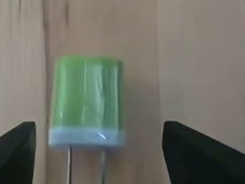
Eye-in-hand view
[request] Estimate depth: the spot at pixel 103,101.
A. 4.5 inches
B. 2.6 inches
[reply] A
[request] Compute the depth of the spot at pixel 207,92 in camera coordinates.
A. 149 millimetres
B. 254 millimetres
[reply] A
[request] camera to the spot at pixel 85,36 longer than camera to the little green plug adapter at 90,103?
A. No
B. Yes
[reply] B
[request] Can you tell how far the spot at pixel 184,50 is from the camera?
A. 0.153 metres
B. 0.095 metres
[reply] A
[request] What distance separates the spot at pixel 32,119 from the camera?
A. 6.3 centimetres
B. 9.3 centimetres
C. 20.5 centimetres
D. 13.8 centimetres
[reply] D
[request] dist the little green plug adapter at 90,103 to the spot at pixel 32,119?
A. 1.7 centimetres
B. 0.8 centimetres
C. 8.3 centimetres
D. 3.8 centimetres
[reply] D
